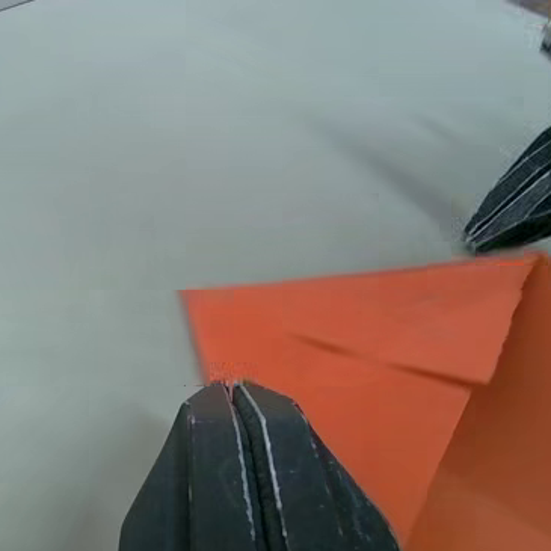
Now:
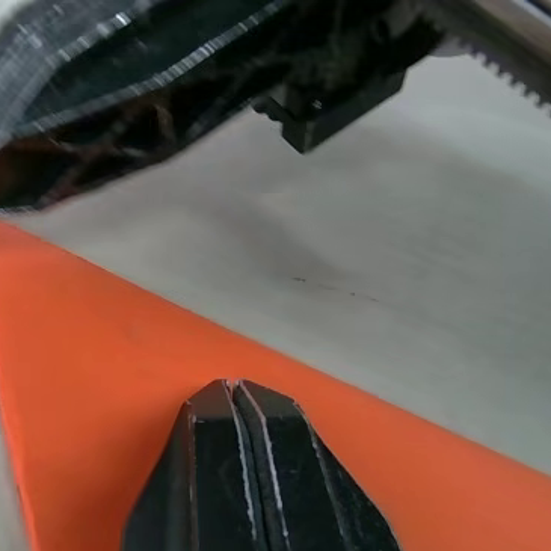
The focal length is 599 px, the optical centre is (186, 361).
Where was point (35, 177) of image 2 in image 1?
moved
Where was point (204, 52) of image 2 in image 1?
moved
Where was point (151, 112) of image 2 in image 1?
moved
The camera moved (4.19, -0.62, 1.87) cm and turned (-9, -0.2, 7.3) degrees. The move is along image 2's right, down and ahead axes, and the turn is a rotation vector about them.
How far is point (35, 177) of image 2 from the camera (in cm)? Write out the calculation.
Match in image 1: it moved, so can't triangulate
Depth by eye: about 9.6 cm
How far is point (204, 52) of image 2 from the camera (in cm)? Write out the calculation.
Match in image 1: it moved, so can't triangulate
Depth by eye: about 8.4 cm
